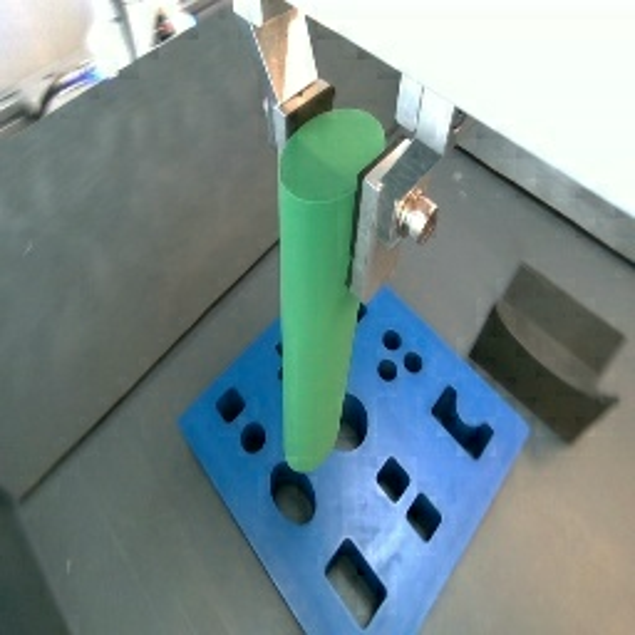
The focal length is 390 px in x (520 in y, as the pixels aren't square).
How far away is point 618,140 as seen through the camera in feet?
0.202

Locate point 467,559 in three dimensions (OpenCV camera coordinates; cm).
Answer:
(14.3, 16.3, 35.1)

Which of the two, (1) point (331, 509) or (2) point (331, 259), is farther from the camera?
(1) point (331, 509)

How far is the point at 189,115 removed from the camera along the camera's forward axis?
440 millimetres

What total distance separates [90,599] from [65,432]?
0.123 m

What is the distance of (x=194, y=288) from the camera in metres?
0.453

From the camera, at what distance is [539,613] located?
332mm

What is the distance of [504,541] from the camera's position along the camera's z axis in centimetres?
35.7

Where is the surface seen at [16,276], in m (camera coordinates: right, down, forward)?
(-0.274, -0.031, 0.359)

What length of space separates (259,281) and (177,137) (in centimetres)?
15.5

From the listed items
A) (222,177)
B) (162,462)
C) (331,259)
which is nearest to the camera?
(331,259)

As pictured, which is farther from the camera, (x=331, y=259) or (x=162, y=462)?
(x=162, y=462)

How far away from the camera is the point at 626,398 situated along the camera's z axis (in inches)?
16.46

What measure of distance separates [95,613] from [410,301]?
0.399 meters

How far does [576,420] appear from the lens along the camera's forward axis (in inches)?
14.78

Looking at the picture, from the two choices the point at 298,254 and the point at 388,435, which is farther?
the point at 388,435

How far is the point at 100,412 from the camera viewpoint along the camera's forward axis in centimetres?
40.4

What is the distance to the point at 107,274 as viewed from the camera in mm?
401

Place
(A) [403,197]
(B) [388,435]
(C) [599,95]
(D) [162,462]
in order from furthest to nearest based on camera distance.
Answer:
1. (D) [162,462]
2. (B) [388,435]
3. (A) [403,197]
4. (C) [599,95]

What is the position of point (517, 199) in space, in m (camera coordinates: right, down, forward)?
(0.297, -0.130, 0.553)

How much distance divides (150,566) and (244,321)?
21.3 cm

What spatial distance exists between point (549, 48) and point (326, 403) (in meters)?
0.144

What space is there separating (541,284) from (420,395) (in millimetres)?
200
